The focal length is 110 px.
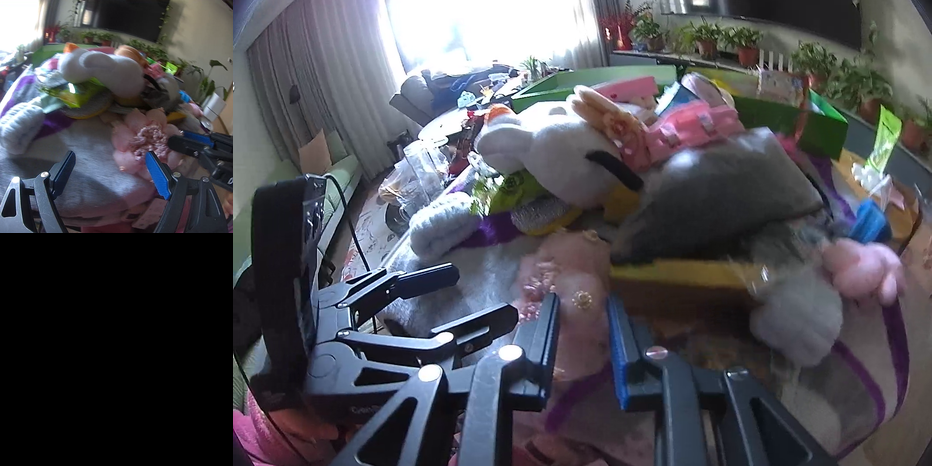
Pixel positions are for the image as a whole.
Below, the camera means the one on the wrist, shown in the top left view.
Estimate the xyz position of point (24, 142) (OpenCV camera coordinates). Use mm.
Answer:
(-100, 27, 88)

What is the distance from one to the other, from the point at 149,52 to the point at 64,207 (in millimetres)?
1618

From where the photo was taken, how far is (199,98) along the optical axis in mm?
1297

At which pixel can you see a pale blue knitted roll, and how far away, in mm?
(20, 129), 79 mm

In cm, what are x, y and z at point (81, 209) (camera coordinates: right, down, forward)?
(-3.2, 8.8, 7.2)

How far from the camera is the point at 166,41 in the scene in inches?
49.19

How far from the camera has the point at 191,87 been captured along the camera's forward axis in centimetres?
142.3

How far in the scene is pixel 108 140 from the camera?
14.3 centimetres

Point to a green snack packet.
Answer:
(75,93)

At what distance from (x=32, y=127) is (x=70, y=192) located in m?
0.081

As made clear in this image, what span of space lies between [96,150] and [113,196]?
5.9cm

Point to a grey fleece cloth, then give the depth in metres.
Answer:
[75,143], 0.125 metres

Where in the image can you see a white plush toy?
(104, 71)

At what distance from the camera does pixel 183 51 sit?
1.225 metres

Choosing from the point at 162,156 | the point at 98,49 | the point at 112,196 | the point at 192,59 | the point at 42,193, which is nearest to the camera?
the point at 42,193

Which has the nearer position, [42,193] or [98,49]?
[42,193]

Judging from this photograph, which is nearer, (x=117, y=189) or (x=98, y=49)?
(x=117, y=189)

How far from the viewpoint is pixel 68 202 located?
0.073 metres

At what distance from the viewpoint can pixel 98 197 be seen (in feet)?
0.282

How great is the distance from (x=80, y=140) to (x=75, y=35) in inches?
79.21

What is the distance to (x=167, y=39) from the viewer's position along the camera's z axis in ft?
4.026
